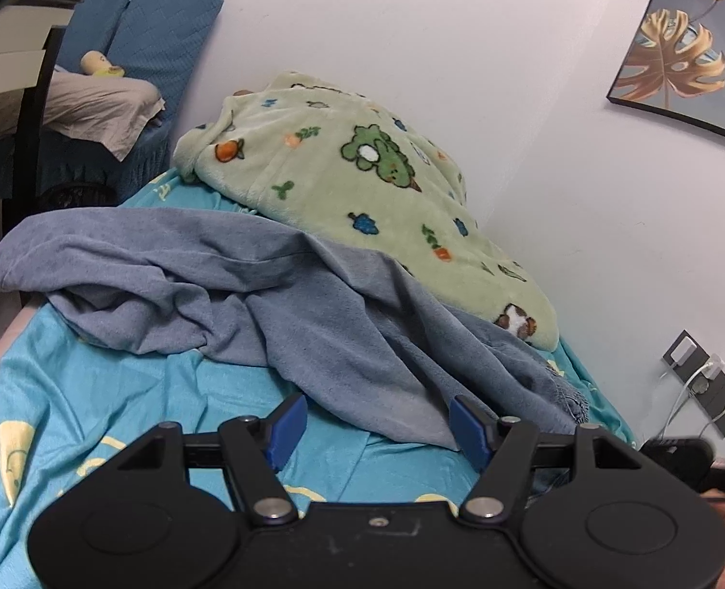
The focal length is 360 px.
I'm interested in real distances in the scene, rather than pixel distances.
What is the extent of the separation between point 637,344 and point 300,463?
0.802 metres

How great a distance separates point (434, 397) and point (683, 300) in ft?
2.238

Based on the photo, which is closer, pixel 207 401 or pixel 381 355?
pixel 207 401

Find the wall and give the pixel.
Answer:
[467,60]

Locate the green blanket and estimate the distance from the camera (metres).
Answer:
(352, 181), 0.668 metres

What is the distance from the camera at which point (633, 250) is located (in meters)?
0.729

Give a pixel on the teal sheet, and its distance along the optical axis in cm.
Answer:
[130, 398], 23.8 cm

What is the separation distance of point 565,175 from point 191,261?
1.170 meters

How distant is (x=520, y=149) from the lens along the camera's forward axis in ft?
4.068

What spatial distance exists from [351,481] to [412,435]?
0.274 feet

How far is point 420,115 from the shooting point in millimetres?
1146

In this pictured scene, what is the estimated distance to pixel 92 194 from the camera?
70.2 centimetres

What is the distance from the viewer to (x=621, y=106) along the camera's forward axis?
0.818 m

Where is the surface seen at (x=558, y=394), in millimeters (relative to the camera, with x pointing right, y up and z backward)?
(276, -138, -436)

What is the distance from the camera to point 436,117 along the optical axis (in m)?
1.157

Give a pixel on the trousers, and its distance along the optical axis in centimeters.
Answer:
(256, 296), 37.6 centimeters

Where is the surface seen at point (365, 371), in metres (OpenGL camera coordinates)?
(0.003, -0.074, -0.341)

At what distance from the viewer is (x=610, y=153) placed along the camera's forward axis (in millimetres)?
852

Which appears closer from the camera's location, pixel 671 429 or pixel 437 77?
pixel 671 429

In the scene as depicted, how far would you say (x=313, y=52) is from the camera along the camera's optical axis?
0.988m

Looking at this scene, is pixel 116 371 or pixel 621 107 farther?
pixel 621 107
